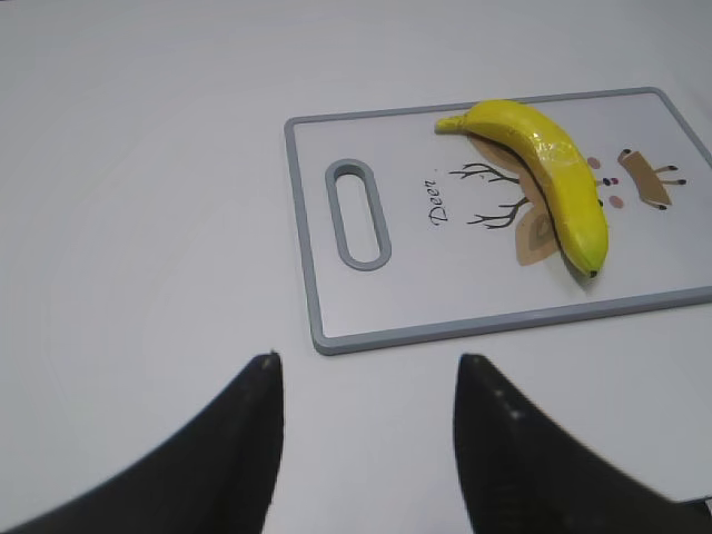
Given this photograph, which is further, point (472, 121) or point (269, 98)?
point (269, 98)

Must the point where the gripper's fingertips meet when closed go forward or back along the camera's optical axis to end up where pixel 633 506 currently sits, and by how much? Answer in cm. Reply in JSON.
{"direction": "back", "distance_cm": 5.4}

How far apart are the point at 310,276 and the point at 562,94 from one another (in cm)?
31.2

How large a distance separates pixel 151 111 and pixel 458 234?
29.9 centimetres

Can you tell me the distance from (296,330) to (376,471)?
4.16 inches

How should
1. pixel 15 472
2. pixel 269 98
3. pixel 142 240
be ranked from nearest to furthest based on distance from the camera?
pixel 15 472
pixel 142 240
pixel 269 98

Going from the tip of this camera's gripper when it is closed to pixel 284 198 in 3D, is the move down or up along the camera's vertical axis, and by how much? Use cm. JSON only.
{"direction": "up", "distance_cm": 7.5}

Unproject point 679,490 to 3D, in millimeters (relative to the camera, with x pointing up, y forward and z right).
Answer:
(-141, 324, 189)

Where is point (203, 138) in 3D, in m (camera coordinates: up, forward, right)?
(0.098, 0.481, -0.136)

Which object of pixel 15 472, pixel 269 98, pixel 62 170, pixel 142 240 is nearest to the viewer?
pixel 15 472

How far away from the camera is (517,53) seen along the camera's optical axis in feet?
1.835

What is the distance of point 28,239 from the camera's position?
415 millimetres

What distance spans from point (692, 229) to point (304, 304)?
1.006 ft

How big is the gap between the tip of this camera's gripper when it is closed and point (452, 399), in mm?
248

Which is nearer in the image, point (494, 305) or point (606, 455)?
point (606, 455)

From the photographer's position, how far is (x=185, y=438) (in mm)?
83

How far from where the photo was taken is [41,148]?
469mm

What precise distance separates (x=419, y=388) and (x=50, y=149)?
0.367m

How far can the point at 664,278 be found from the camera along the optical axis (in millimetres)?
402

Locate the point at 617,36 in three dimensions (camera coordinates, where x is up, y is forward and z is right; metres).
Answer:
(0.226, 0.580, 0.274)

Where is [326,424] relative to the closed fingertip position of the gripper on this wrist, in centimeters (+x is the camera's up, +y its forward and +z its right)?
(-7.6, 22.2, -2.2)

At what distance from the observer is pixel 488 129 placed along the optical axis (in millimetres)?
466

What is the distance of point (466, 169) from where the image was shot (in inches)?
18.08

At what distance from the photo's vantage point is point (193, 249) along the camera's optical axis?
0.413 m

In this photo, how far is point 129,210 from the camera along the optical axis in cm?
43.3

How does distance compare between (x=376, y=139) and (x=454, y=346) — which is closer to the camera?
(x=454, y=346)

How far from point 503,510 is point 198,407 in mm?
292
